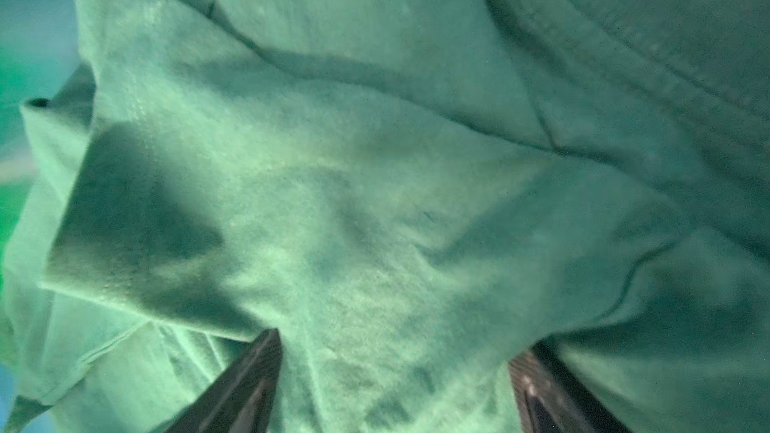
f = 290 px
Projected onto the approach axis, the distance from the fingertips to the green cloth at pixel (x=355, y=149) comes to 2.1 cm.
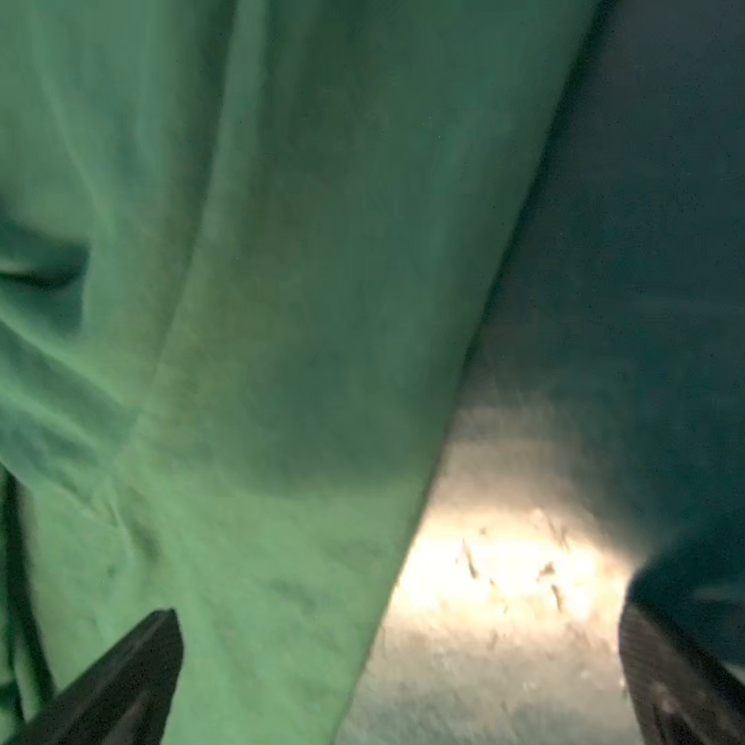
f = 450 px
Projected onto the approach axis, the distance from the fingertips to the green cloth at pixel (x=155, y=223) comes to 4.9 cm.
